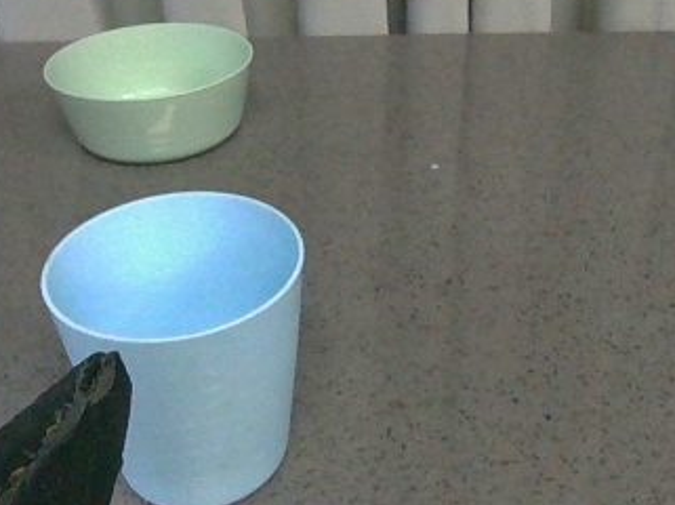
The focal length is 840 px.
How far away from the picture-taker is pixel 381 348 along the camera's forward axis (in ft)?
1.126

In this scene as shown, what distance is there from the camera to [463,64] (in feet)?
1.895

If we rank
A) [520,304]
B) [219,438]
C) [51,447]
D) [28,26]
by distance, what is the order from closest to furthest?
[51,447]
[219,438]
[520,304]
[28,26]

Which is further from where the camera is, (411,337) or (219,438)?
(411,337)

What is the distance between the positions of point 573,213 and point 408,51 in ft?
0.762

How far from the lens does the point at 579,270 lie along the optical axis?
38.0 centimetres

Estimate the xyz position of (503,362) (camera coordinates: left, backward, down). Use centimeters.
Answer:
(-6.6, -33.2, 4.3)

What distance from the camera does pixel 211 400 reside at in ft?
0.794

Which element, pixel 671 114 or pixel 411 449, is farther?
pixel 671 114

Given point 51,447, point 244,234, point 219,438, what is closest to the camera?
point 51,447

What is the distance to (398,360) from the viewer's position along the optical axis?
336 mm

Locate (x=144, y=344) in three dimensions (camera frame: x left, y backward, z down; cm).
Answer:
(5.0, -22.2, 2.3)

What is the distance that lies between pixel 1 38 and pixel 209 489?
1.648 ft

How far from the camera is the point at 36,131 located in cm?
51.2

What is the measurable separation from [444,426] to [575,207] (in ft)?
0.550

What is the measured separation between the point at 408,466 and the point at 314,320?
0.086m

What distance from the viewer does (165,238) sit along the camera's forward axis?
28.7 centimetres

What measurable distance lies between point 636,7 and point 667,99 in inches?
5.19

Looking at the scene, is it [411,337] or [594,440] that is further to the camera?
[411,337]

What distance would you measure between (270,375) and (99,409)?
0.534ft

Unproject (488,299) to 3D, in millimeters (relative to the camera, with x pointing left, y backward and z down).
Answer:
(-66, -364, 20)

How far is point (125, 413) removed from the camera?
0.344 feet

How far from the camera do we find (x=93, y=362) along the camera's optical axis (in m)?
0.096
